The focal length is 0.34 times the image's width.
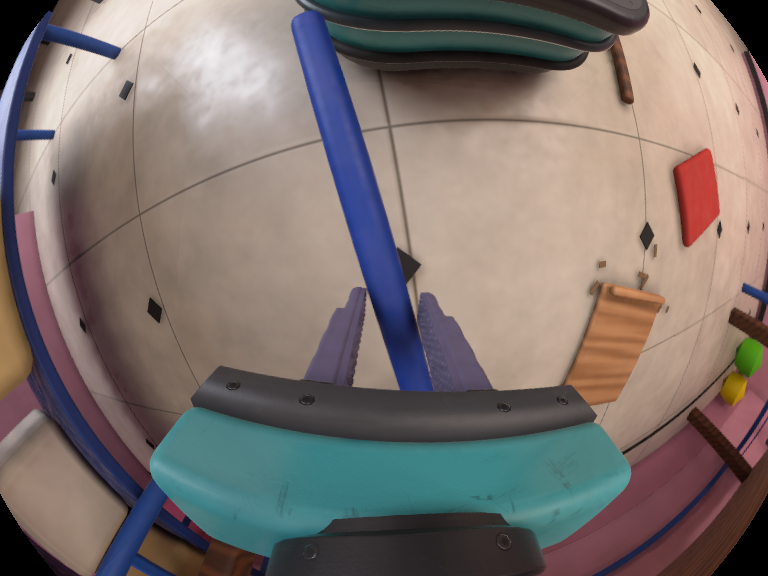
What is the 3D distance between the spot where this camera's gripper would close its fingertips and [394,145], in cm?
30.1

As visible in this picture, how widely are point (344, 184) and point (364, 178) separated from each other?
14 millimetres

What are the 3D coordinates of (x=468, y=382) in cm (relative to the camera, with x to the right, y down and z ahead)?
(3.4, 3.8, 9.6)

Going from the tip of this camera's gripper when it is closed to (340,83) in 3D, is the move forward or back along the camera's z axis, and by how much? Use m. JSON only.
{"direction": "back", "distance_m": 0.059}

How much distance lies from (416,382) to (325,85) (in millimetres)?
245

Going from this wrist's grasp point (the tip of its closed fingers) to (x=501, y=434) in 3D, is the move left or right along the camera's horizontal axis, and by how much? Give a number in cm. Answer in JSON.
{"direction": "right", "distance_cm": 2.5}

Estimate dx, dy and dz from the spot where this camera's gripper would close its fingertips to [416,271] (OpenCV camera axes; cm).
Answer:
(4.9, -4.1, 24.2)

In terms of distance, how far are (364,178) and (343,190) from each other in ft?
0.055

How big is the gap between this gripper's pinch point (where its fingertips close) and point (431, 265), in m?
0.255

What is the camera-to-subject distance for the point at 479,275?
0.449m

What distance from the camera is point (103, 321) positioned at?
51.8cm

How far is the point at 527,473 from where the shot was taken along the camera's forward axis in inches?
1.73

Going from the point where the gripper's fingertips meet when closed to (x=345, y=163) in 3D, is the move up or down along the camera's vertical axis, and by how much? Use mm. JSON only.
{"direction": "up", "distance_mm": 98}

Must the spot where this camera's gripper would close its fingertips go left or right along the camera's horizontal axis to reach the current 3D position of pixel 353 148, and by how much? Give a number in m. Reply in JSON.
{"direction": "left", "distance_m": 0.027}

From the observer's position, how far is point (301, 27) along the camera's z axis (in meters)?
0.129

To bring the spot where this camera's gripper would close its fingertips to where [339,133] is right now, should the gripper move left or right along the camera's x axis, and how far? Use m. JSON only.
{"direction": "left", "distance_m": 0.037}

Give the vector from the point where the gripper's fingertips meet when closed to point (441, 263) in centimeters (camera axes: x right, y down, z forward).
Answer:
(9.3, -5.5, 23.6)

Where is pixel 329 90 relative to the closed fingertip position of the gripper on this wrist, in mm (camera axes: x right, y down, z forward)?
(-45, -154, -60)

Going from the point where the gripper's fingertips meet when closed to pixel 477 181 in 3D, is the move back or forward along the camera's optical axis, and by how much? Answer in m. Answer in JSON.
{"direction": "forward", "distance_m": 0.190}

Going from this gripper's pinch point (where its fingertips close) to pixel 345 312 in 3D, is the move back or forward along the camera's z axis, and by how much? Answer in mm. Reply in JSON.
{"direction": "back", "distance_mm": 54}
